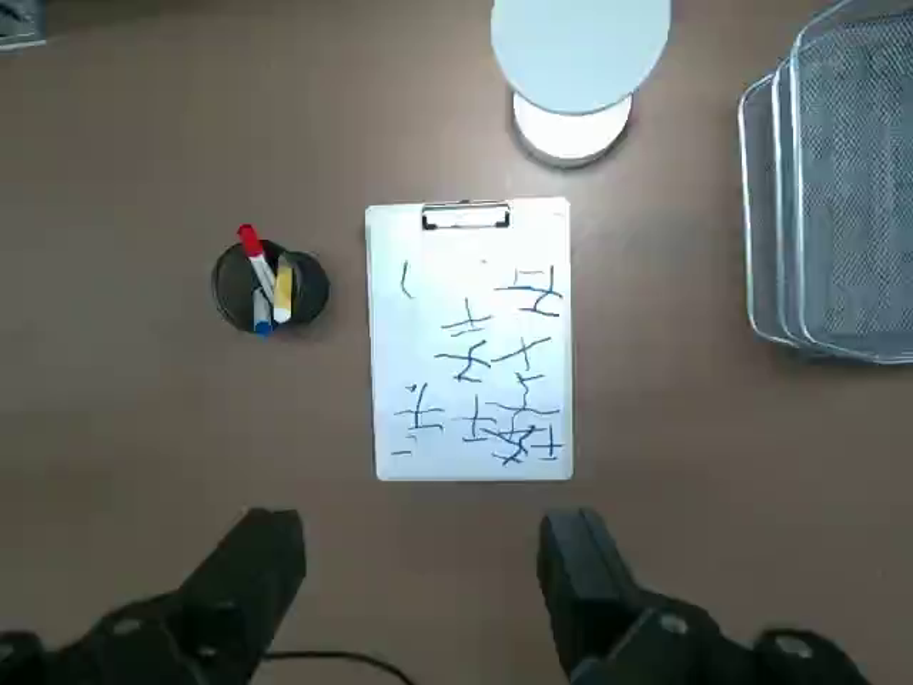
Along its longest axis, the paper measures 12.2 in.
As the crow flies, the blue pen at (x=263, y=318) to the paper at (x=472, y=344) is 8.7 in.
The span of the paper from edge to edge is 8.7 in.
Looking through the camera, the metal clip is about 23.5 in away.
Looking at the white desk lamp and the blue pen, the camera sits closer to the white desk lamp.
